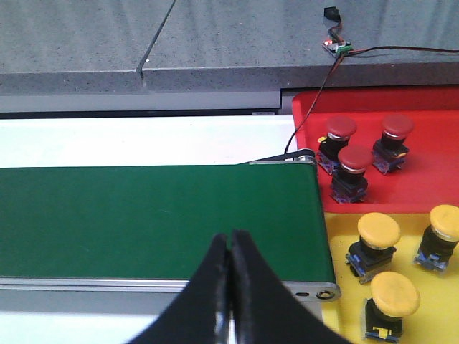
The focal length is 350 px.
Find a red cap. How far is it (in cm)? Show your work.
Pixel: (340, 125)
Endpoints: (327, 126), (356, 126)
Apparent size = 356 - 327 = 29 px
Real size ≈ 3.5 cm
Depth = focal length * real size / apparent size = 350 * 3.5 / 29 = 42.2 cm
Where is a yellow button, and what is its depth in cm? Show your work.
Pixel: (394, 294)
Endpoints: (375, 303), (413, 284)
Apparent size = sqrt((413 - 375)^2 + (303 - 284)^2) = 42 px
Real size ≈ 3.5 cm
Depth = focal length * real size / apparent size = 350 * 3.5 / 42 = 29.2 cm
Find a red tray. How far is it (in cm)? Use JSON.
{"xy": [426, 184], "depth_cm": 45.9}
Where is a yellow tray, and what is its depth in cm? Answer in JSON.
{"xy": [434, 324], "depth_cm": 33.6}
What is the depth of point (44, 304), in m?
0.385
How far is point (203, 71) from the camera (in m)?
0.540
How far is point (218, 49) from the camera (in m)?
0.578
